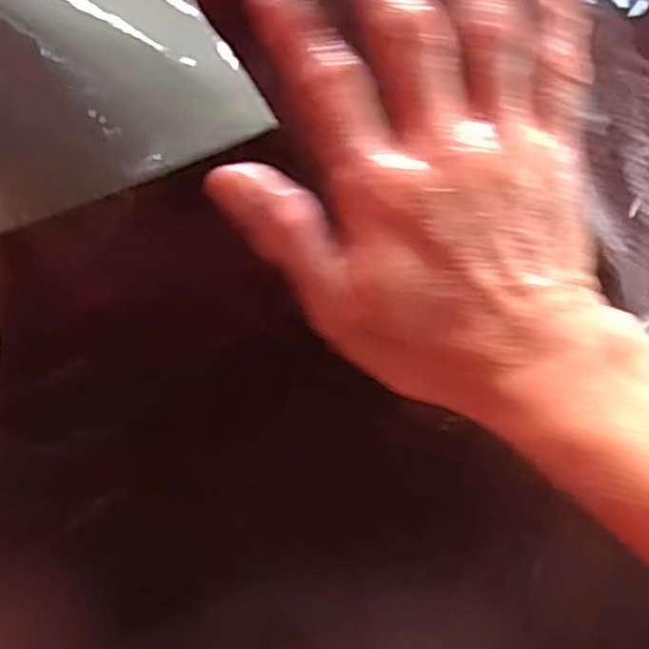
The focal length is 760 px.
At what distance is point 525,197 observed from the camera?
275 mm

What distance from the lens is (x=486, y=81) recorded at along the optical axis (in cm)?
28.0

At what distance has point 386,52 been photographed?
0.278 m

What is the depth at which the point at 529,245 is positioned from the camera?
274 mm

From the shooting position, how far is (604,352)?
0.852 ft

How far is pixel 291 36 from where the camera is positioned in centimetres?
28.1

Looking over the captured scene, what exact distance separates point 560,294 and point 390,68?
3.99 inches

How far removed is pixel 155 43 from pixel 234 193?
7.1 centimetres

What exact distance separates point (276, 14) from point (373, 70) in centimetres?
4.2

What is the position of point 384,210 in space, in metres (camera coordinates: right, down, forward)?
(0.021, -0.041, 0.270)

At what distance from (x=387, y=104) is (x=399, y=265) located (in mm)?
61

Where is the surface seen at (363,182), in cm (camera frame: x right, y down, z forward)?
(1.4, -5.1, 27.1)

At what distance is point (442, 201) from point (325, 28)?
0.262ft

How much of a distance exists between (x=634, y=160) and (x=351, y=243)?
0.129 m

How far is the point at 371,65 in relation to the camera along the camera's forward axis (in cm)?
28.1

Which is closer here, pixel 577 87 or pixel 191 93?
pixel 191 93

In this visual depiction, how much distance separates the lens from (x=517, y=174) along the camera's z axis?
27.5 cm

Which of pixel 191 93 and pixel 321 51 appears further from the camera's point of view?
pixel 321 51

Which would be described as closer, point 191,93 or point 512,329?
point 191,93

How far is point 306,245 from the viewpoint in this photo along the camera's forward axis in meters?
0.285

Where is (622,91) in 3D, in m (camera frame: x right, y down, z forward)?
(0.119, -0.094, 0.315)
